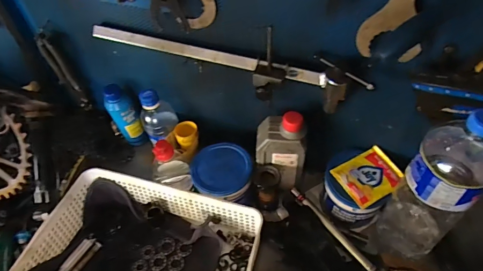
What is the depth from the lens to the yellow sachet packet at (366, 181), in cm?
57.8
